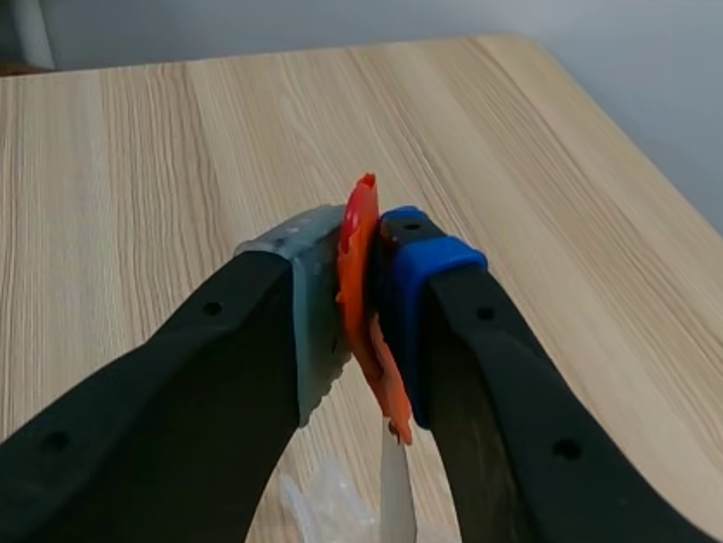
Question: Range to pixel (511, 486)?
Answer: 0.06 metres

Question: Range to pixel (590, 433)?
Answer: 0.07 metres

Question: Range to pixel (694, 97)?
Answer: 0.73 metres

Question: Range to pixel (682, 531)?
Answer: 0.06 metres

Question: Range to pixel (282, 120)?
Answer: 0.62 metres

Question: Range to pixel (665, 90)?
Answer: 0.74 metres

